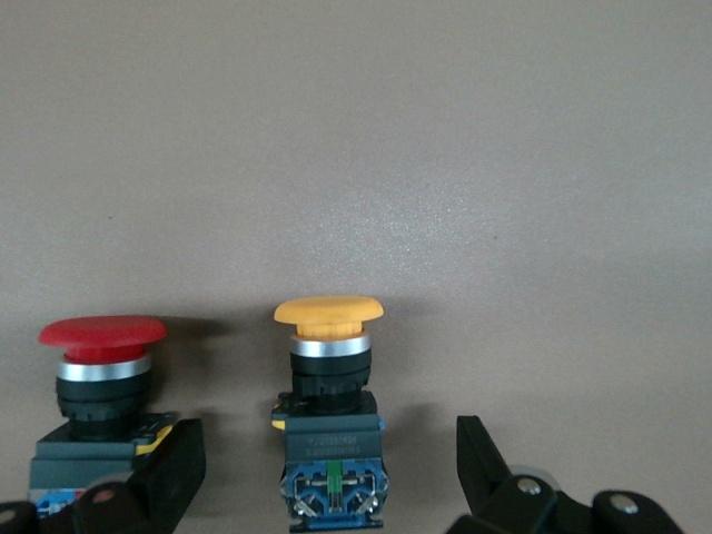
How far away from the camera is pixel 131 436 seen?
15.4 cm

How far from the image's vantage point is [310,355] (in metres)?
0.156

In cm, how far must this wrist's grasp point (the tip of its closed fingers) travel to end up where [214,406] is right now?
5.0

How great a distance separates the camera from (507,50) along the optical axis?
7.45 inches

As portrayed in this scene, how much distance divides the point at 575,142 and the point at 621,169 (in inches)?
0.96

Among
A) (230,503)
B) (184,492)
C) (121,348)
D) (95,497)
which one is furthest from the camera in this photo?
(230,503)

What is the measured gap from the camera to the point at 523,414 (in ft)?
0.610

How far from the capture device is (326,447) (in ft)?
0.504

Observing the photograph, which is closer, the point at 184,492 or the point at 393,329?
the point at 184,492

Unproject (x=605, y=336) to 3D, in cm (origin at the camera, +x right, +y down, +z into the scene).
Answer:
(11.0, 3.0, 19.0)

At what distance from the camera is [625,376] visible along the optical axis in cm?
19.0

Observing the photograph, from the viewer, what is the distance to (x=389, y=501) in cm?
18.2

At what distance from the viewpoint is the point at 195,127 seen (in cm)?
17.8

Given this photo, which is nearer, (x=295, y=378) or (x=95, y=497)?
(x=95, y=497)

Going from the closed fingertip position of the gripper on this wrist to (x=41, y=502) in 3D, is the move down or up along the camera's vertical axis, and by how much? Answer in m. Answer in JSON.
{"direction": "down", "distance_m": 0.018}

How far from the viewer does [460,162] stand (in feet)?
0.612

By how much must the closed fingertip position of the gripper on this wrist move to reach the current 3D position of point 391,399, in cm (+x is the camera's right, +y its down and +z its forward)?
(2.5, -0.4, 1.9)

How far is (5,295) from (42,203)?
0.040 metres

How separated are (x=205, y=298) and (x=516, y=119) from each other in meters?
0.155

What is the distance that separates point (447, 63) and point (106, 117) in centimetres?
14.6

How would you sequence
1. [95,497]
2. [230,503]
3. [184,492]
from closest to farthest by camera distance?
[95,497] → [184,492] → [230,503]

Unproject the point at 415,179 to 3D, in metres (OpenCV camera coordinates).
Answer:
(0.024, -0.038, 0.185)

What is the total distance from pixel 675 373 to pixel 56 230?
0.273m

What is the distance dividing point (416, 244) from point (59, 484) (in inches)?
6.19

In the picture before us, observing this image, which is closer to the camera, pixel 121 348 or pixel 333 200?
pixel 121 348

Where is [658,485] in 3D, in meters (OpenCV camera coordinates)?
(0.133, 0.097, 0.190)

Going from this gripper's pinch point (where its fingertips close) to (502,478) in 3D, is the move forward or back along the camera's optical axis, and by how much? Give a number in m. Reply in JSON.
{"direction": "back", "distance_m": 0.050}
